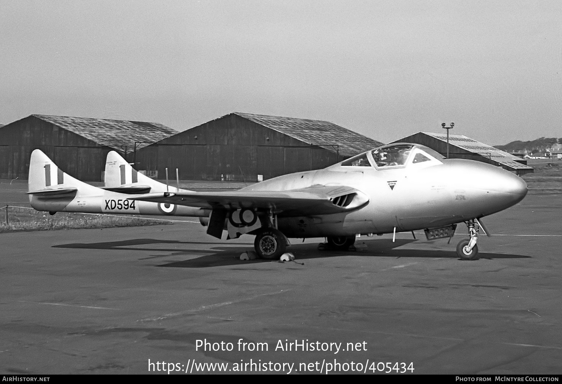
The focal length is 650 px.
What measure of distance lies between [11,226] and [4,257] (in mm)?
8001

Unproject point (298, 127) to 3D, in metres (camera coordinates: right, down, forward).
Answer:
(2.07, -7.81, 78.38)

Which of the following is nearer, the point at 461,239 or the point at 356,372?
the point at 356,372

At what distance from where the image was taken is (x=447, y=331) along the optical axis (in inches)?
336

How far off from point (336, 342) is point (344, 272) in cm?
595

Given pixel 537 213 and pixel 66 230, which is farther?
pixel 537 213

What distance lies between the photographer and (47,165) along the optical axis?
20078 mm

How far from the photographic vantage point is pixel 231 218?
16562mm

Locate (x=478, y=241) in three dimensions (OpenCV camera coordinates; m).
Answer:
(6.03, 1.52, 19.88)

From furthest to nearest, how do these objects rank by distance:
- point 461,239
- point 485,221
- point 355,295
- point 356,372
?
point 485,221
point 461,239
point 355,295
point 356,372

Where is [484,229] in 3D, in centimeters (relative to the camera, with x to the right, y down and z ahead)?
(492, 89, 1573)

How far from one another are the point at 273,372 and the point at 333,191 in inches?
375

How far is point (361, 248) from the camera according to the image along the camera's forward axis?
18.3 m

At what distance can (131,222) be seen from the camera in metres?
26.9

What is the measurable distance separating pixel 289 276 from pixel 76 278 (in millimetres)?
4381

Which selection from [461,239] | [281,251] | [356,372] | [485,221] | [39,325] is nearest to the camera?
[356,372]

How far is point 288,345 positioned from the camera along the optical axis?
784 cm

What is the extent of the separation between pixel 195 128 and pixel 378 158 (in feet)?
198

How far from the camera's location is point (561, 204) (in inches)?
1580

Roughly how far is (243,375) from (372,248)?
40.5 feet

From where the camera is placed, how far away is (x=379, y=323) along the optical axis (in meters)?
9.04

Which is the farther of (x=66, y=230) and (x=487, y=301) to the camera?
(x=66, y=230)

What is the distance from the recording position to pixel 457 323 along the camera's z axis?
354 inches
